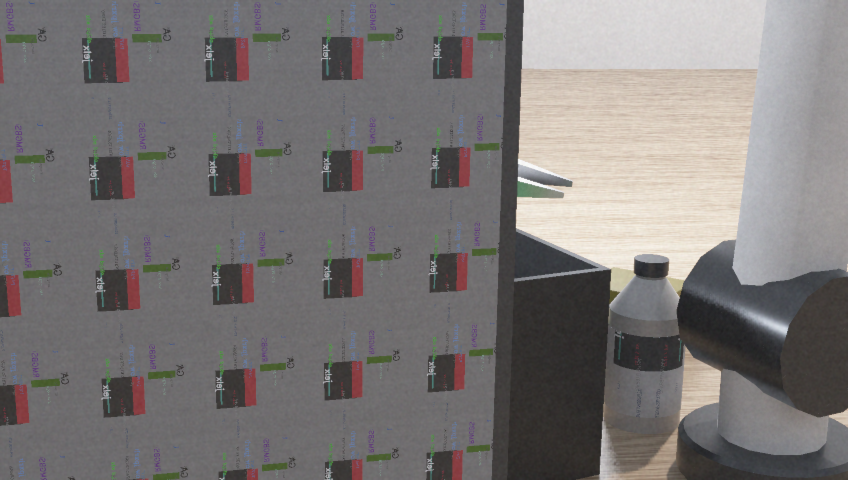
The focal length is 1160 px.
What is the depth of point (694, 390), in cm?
110.0
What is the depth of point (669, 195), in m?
1.963
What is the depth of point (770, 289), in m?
0.850
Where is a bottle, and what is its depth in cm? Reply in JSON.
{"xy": [644, 352], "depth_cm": 98.3}
